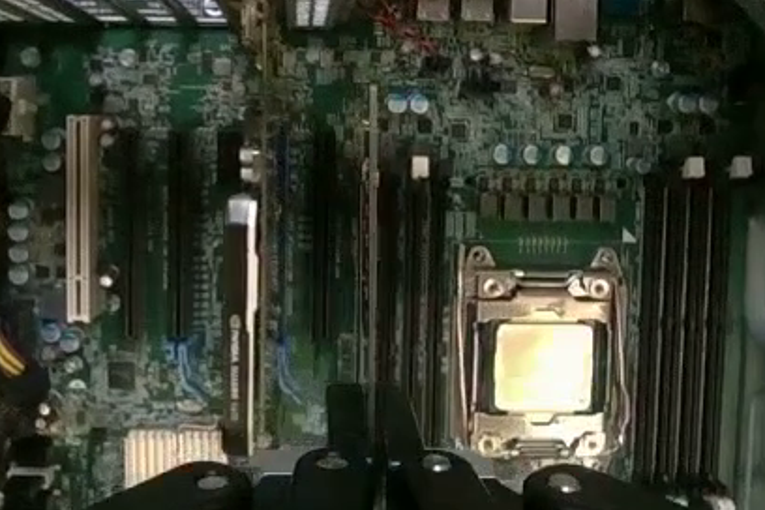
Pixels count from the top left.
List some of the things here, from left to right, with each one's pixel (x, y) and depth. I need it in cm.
- black RAM module: [389, 190]; 31.4 cm
- black RAM module: [417, 190]; 31.4 cm
- black RAM module: [430, 404]; 31.9 cm

